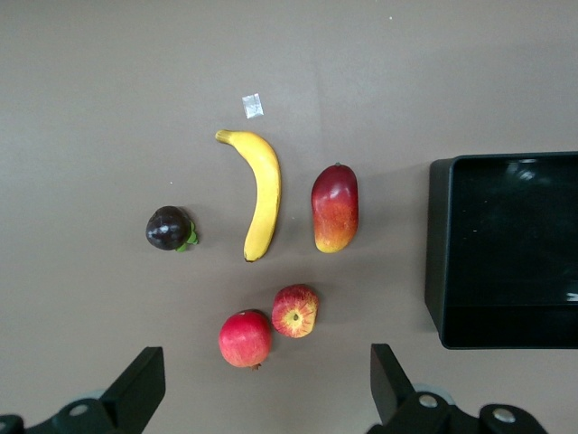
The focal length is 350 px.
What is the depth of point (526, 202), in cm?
48.9
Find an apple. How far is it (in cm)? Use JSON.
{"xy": [295, 310], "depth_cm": 47.6}
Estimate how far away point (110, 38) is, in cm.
47.8
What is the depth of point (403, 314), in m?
0.533
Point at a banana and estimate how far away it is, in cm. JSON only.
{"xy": [262, 193], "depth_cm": 47.4}
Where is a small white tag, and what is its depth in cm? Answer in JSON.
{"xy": [253, 107], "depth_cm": 48.5}
